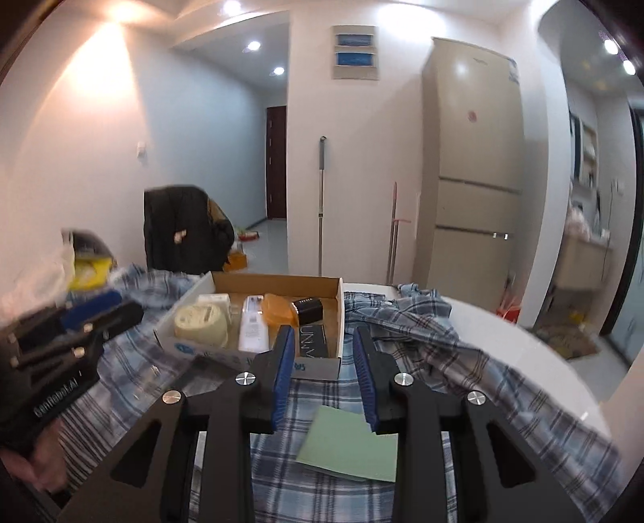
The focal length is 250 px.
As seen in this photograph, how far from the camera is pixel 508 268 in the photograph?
3.746ft

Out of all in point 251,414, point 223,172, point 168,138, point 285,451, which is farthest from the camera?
point 223,172

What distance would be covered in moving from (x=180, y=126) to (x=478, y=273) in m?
2.857

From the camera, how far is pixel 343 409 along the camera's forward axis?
220 millimetres

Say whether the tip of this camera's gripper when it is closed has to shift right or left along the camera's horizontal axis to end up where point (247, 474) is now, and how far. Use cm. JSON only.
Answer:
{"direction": "left", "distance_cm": 2.0}

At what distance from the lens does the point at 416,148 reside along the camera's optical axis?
4.695ft

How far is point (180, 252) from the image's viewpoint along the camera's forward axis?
1.395m

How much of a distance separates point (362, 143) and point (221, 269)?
1.299m

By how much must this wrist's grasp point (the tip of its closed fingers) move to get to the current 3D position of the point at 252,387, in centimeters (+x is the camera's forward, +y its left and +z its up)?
(-5.3, 2.5, -0.4)

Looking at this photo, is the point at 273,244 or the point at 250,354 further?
the point at 273,244

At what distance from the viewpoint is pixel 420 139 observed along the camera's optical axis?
140.4 centimetres

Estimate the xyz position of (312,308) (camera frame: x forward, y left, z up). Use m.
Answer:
(0.355, 0.012, -0.058)

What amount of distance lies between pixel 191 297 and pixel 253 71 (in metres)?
3.664

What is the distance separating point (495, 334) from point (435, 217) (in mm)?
956

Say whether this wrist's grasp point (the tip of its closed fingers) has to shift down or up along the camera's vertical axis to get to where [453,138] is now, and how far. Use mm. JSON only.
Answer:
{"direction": "up", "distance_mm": 675}

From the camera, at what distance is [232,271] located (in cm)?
231.7

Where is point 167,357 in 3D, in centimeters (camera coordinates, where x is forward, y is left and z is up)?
(27.1, 20.7, -12.0)

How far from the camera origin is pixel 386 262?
68.91 inches

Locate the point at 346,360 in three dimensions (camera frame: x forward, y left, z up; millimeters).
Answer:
(294, -32, -115)

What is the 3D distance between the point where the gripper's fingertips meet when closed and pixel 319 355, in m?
0.160

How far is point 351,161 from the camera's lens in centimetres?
155.4

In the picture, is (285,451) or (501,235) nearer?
(285,451)

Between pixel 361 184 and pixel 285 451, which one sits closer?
pixel 285 451

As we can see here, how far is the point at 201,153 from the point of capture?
7.783 feet

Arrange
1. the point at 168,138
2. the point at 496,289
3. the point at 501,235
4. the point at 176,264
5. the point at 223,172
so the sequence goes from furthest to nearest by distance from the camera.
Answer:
the point at 223,172 > the point at 168,138 > the point at 176,264 > the point at 496,289 > the point at 501,235

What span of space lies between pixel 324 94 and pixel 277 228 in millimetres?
2701

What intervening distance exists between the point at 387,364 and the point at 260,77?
4134 millimetres
